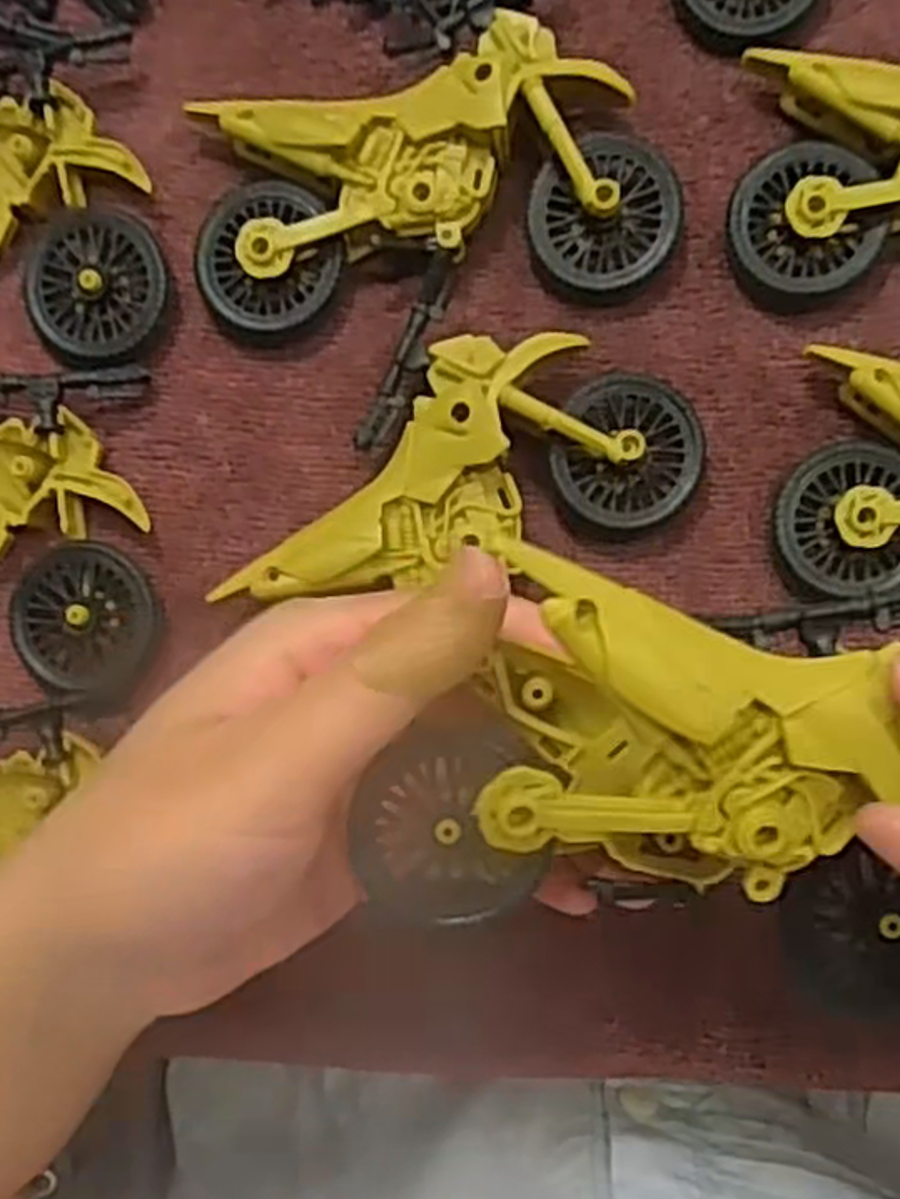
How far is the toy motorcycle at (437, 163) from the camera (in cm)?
26.8
